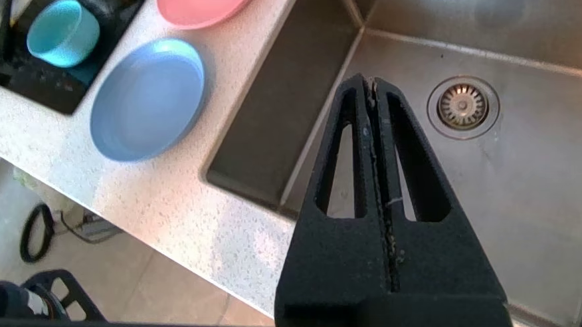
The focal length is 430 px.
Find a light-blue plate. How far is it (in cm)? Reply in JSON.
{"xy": [148, 102], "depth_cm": 64.9}
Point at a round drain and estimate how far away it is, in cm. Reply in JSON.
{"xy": [464, 98], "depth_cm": 70.1}
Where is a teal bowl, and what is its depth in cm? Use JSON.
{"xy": [62, 38], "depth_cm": 73.2}
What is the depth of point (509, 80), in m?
0.69
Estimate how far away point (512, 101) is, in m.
0.67
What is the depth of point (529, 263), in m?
0.58
